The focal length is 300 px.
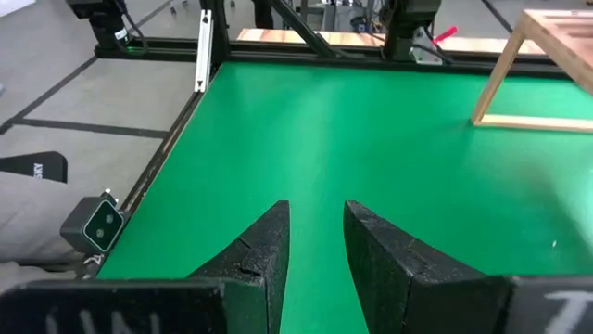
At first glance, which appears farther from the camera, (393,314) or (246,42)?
(246,42)

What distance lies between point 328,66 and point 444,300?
24.67 inches

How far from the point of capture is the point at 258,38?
0.74m

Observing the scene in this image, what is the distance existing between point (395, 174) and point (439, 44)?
0.44 meters

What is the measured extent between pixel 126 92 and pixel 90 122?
0.40 meters

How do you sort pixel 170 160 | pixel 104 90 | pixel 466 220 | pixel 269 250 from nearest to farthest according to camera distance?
pixel 269 250 < pixel 466 220 < pixel 170 160 < pixel 104 90

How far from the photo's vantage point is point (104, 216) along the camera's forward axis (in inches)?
12.43

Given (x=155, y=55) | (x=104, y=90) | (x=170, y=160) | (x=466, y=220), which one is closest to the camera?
(x=466, y=220)

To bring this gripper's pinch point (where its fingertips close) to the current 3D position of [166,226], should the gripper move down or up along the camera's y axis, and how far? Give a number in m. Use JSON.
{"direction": "down", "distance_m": 0.050}

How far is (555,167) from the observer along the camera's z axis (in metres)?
0.42

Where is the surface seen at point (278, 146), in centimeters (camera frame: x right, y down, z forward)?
(-2.7, -3.2, 45.3)

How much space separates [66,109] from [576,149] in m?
2.71

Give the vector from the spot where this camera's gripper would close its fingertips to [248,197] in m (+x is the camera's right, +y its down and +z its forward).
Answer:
(-0.071, 0.018, 0.273)

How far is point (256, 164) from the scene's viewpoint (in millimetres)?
424

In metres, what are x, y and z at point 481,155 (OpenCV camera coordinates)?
(0.268, -0.018, 0.437)

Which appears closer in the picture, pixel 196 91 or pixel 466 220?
pixel 466 220

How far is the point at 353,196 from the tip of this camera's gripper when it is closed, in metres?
0.28

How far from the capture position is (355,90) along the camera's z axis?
56.4 cm

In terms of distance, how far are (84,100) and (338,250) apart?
8.360 feet

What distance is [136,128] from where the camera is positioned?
197.4cm

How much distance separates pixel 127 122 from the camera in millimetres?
2025

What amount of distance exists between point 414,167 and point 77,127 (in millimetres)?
2268

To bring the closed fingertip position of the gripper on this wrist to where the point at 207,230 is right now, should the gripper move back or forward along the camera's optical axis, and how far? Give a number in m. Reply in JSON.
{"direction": "forward", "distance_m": 0.238}

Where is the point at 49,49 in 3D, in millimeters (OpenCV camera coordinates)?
(-2351, -1123, 2853)

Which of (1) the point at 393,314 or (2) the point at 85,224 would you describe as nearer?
(1) the point at 393,314

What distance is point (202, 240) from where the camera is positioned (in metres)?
0.34

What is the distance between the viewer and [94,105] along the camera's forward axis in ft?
7.13
